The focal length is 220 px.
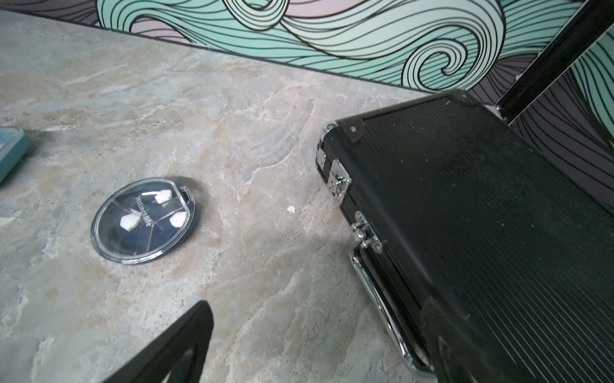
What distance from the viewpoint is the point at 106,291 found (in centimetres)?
16.4

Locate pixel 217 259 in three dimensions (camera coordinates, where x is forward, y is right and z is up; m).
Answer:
(0.188, -0.081, -0.057)

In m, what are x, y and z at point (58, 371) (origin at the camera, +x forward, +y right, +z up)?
(0.138, -0.162, -0.109)

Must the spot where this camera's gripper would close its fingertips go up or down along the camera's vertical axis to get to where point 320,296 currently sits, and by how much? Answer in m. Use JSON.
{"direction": "down", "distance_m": 0.035}

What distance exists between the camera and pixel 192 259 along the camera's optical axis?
18.5 cm

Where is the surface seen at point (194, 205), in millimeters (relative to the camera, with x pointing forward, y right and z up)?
(212, -113, -14)

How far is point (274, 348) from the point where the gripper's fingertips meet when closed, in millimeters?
94

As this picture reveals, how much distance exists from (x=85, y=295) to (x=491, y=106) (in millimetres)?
604

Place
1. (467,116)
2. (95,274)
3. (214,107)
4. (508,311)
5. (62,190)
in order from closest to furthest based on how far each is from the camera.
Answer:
(508,311)
(95,274)
(62,190)
(467,116)
(214,107)

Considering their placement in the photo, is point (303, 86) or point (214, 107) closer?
point (214, 107)

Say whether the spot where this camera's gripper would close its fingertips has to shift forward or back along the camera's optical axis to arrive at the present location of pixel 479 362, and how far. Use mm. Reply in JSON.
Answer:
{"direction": "back", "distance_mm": 35}

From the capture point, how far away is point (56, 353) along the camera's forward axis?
143 millimetres

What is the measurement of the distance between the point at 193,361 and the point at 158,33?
0.500m

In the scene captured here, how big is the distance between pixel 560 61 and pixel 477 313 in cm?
41.9

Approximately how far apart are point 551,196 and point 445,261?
5.78 inches

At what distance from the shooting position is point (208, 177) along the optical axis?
0.230 m

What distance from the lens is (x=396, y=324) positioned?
16.0 centimetres

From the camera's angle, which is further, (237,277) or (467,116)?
(467,116)

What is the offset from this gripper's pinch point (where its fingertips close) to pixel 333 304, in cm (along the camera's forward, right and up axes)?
(8.8, 1.9, -4.0)

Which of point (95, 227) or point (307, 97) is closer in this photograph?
point (95, 227)

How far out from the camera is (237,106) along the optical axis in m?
0.298

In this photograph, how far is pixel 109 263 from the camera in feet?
0.574

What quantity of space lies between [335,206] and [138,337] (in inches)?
7.44

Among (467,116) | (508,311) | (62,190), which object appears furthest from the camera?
(467,116)

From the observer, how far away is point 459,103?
26.2cm

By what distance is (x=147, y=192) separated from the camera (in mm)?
205

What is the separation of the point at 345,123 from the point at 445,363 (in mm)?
180
